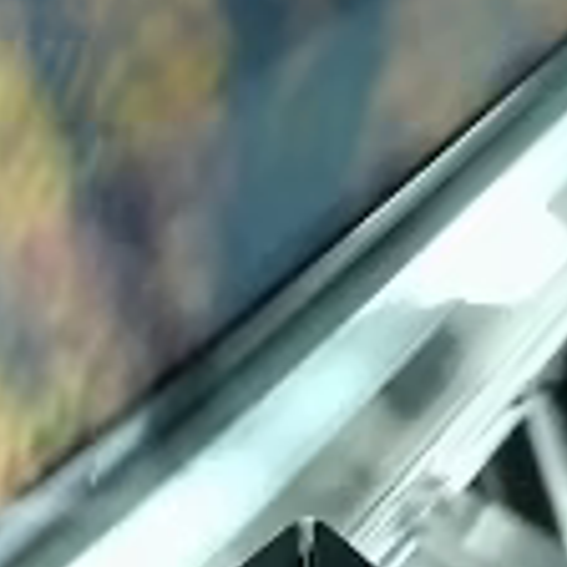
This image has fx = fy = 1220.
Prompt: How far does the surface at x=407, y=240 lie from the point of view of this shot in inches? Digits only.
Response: 24.1

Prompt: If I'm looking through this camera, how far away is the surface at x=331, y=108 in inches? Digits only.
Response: 22.4

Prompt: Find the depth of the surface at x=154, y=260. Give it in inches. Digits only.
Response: 19.2

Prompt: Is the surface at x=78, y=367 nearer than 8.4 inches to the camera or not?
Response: No.

